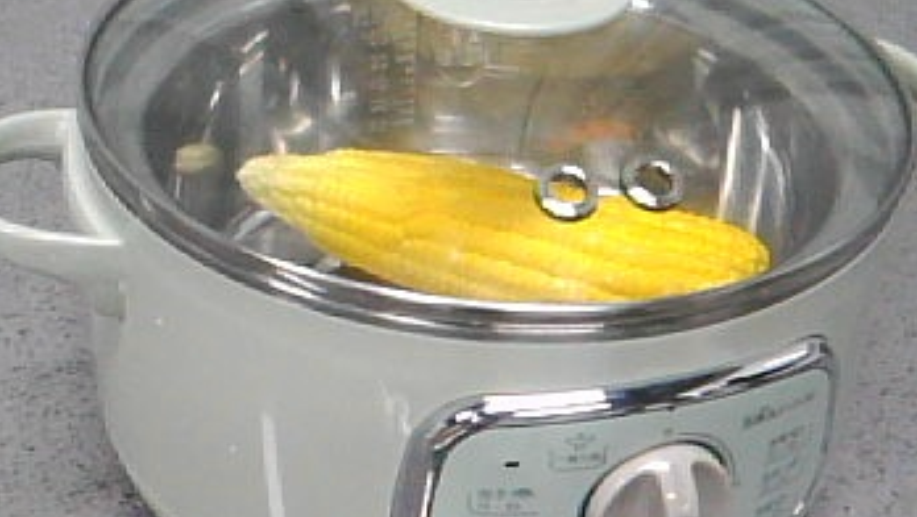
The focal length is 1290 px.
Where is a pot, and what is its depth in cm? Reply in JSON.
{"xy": [422, 468], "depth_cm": 30.9}
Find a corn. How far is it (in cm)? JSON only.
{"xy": [422, 220], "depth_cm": 41.1}
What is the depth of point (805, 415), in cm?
33.1
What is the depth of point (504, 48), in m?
0.342
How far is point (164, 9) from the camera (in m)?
0.397
